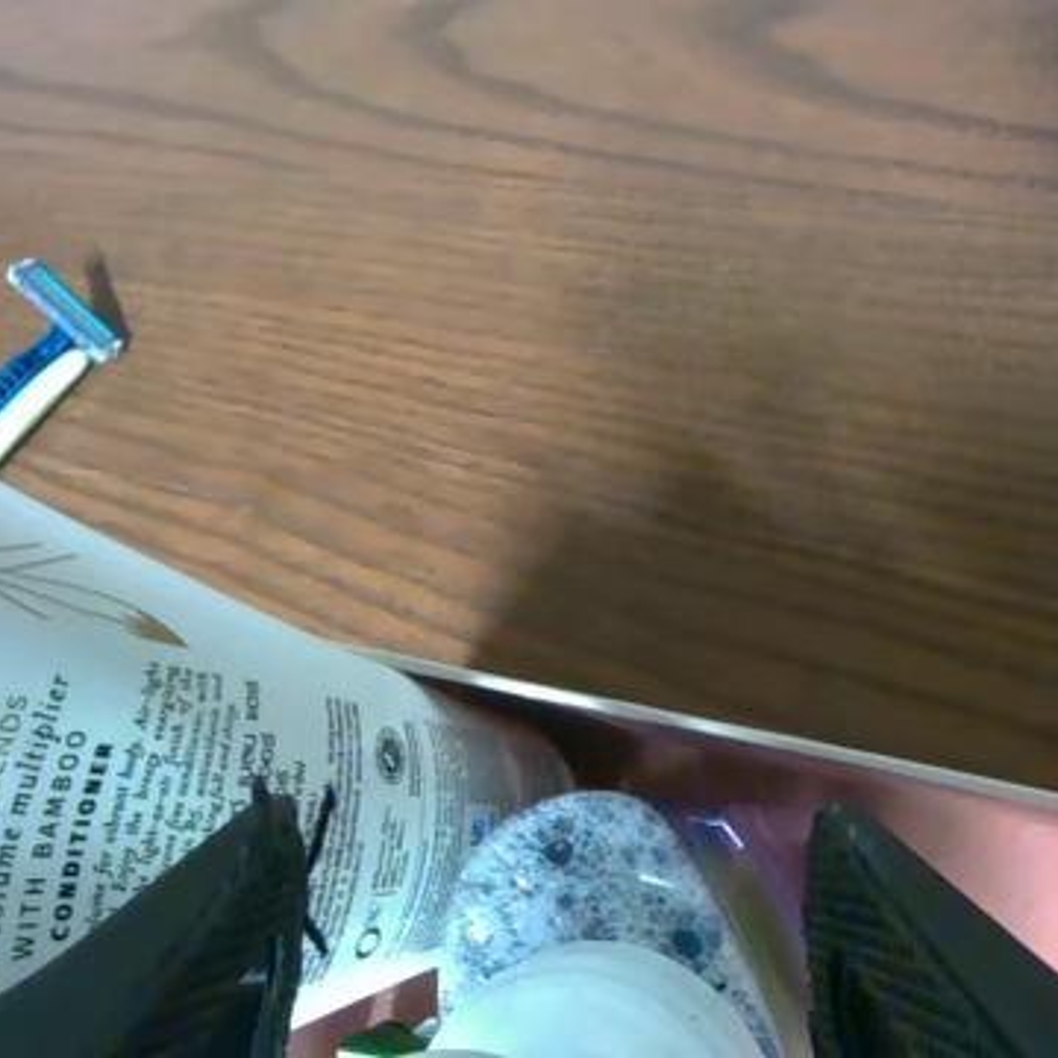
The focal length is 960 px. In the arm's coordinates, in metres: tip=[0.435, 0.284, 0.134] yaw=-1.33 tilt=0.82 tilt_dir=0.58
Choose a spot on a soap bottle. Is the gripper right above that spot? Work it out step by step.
Soap bottle: pixel (568, 880)
Where the gripper would land: (652, 870)
Gap right in the image ~ -0.012 m
Gap up in the image ~ -0.001 m
Image right, in the arm's axes = (cos(yaw), sin(yaw)) = (cos(-1.33), sin(-1.33)) = (0.238, -0.971)
Image up, in the arm's axes = (-sin(yaw), cos(yaw)) = (0.971, 0.238)
Move = gap right * image right + gap up * image up = -0.012 * (0.238, -0.971) + (-0.001) * (0.971, 0.238) = (-0.004, 0.011) m
Target = tip + move = (0.435, 0.284) + (-0.004, 0.011) = (0.431, 0.295) m
Length of the move = sqrt((-0.004)**2 + 0.011**2) = 0.012 m
Lined up (within 0.02 m)? 0.012 < 0.02, so yes
